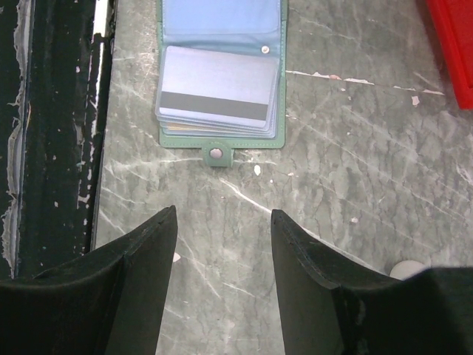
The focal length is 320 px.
Operator: How far ahead of the fingertips, in the direction they point, is the card holder @ (225, 26)? Tell me briefly.
Robot: Around 173 millimetres forward.
